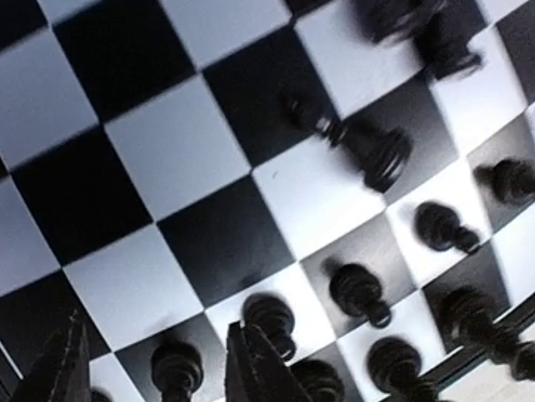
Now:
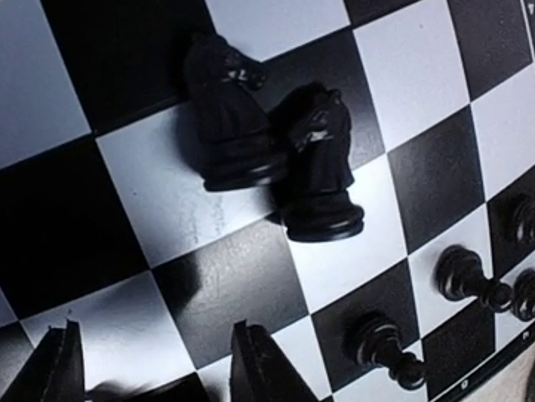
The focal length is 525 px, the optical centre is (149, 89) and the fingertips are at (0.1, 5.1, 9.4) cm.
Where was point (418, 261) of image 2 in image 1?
out of view
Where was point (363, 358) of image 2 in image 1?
[511, 202]
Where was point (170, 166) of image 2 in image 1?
[346, 40]
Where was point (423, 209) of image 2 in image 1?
[529, 70]
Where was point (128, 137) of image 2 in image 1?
[314, 21]
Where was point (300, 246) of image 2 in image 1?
[446, 89]
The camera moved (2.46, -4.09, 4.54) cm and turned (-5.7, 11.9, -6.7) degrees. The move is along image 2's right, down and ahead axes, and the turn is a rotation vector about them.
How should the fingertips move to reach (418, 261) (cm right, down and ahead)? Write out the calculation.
In image 1: out of view, so can't triangulate
Depth by eye ≈ 12.6 cm
Right of the camera ≈ 7.4 cm
Down from the camera ≈ 4.7 cm
From the fingertips = (right, down, depth) - fingertips = (7.4, 4.7, 12.6) - (0.1, 5.1, 9.4) = (7.3, -0.4, 3.2) cm
Between the fingers? no
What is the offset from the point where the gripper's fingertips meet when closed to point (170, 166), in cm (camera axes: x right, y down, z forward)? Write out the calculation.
In image 1: (346, 40)
Lens distortion: significant, but it mostly cancels in the depth
Corrected for the turn = (346, 40) rotated by (5.7, -11.9, 6.7) degrees = (238, 7)
Shift in y = 7 - 166 = -159 px
Pixels from centre = 7 - 89 = -82 px
Depth = (focal length * move down - pixels from centre * move ahead) / shift = (525 * (-4.09) - (-82) * 4.54) / (-159) = (-2147.25 - (-372.28)) / (-159) = -1774.97 / (-159) = 11.2 cm
Right of the camera = (x - centre x) * depth / focal length = (170 - 149) * 11.2 / 525 = 0.4 cm
Down from the camera = (y - centre y) * depth / focal length = (166 - 89) * 11.2 / 525 = 1.6 cm
From the fingertips = (right, down, depth) - fingertips = (0.4, 1.6, 11.2) - (0.1, 5.1, 9.4) = (0.3, -3.5, 1.8) cm
Between the fingers? no
